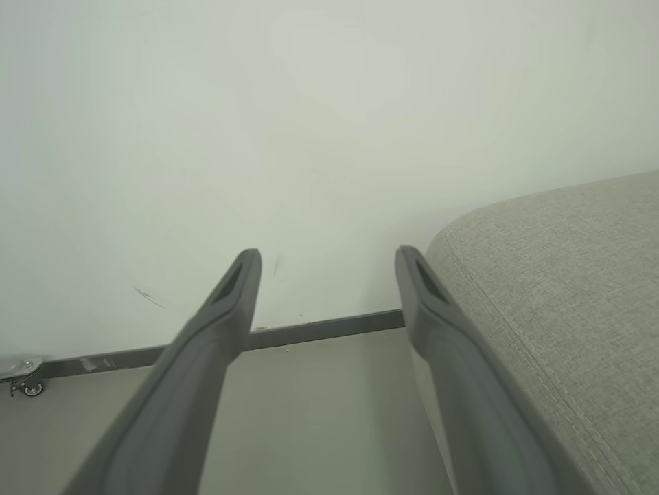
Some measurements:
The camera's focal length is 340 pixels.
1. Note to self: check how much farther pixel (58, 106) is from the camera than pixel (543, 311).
About 26.5 cm.
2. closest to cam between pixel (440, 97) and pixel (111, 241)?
Pixel (440, 97).
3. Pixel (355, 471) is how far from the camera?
About 48.3 cm.
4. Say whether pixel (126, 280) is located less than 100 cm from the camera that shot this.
Yep.
